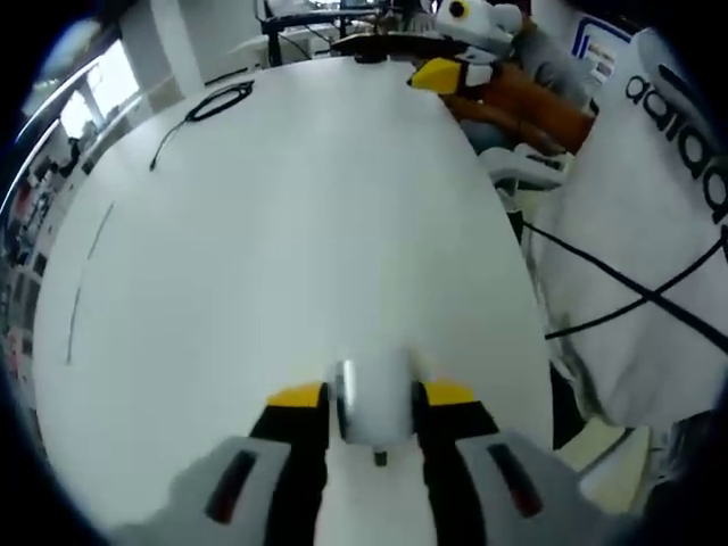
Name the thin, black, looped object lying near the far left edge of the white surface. a coiled cable
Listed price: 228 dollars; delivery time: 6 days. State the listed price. 228 dollars
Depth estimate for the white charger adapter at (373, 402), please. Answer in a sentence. The white charger adapter at (373, 402) appears at a camera distance of 8.6 cm.
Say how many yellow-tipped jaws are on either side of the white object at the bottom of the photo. two
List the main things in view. white table, black cables, gripper jaws, white object, person's arm, white shirt with lettering
